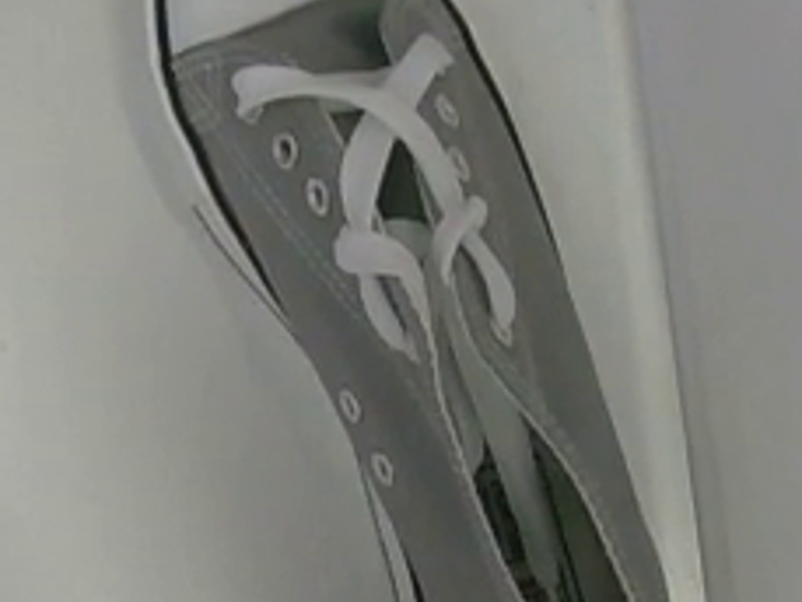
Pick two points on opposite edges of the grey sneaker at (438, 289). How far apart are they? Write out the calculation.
Physical size ≈ 6.6 cm
Edge pixels: (311, 353), (552, 233)
Size in the image = sqrt((552 - 311)^2 + (353 - 233)^2) = 269 px
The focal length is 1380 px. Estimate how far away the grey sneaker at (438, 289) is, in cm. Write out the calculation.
Depth = focal length * physical size / size in the image = 1380 * 6.6 / 269 = 33.9 cm
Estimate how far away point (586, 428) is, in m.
0.316
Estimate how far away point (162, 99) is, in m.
0.392
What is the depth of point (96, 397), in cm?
37.8
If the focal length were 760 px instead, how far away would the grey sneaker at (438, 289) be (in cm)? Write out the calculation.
Depth = focal length * physical size / size in the image = 760 * 6.6 / 269 = 18.6 cm
